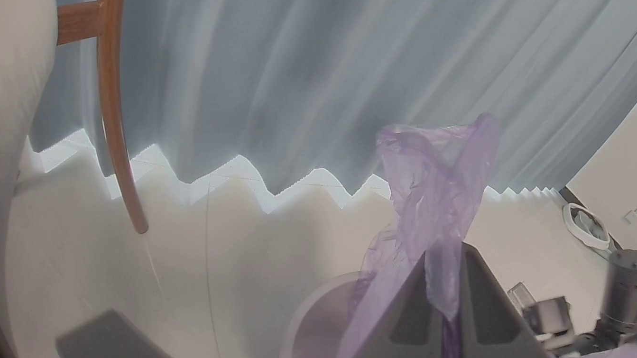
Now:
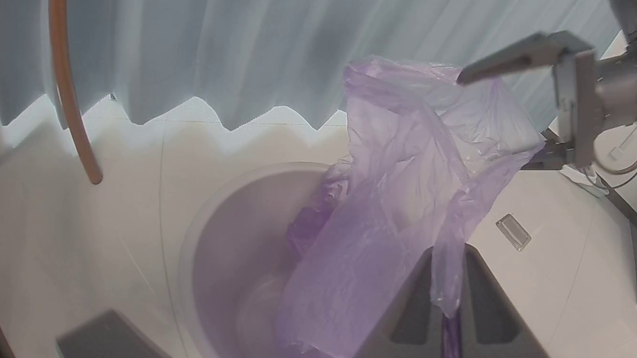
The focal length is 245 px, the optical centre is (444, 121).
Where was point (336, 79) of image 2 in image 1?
[376, 157]
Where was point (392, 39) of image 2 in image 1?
[430, 118]
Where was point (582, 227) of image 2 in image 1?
[590, 295]
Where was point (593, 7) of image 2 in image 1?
[616, 83]
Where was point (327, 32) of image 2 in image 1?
[373, 114]
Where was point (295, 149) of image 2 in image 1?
[330, 213]
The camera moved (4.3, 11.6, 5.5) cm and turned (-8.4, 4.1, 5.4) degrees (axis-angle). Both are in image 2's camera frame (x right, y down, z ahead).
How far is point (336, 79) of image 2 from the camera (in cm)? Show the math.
Match in image 1: (376, 157)
Lens distortion: too large to triangulate
Depth by eye ~ 53.2 cm
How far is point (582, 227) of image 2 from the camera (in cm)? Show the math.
Match in image 1: (590, 295)
Lens distortion: too large to triangulate
Depth by eye ~ 103.4 cm
